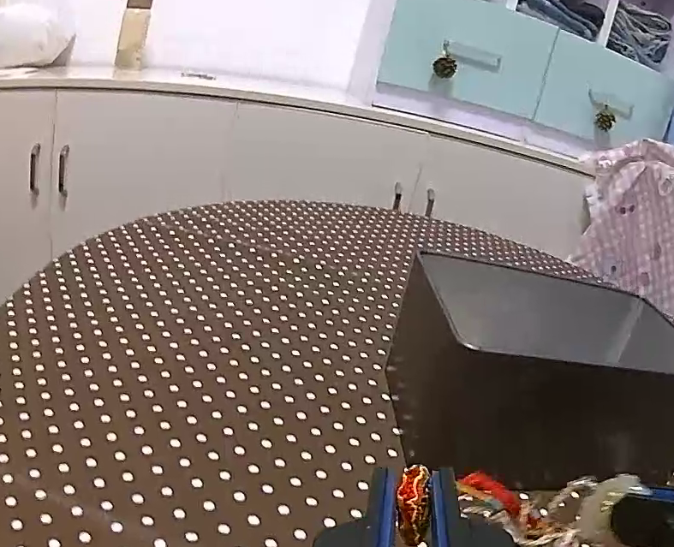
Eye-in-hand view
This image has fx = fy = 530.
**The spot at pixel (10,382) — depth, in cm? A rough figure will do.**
about 21 cm

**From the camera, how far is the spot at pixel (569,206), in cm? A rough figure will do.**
about 110 cm

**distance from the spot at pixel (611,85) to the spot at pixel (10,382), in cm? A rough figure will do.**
about 128 cm

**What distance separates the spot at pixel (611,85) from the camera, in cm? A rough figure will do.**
about 108 cm

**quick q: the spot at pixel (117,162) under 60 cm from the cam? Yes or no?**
no

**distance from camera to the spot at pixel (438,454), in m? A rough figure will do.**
about 0.19 m

